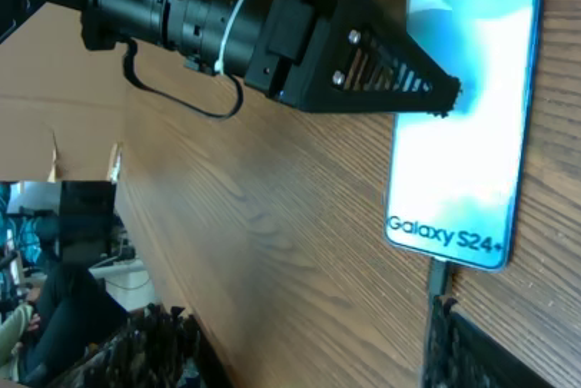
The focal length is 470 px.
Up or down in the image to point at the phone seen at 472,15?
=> Needs to go up.
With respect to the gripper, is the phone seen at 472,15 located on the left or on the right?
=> That's right.
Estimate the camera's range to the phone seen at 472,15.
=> 10.3 inches or so.
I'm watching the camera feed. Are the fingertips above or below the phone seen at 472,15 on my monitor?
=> The fingertips appear below the phone seen at 472,15 in the photo.
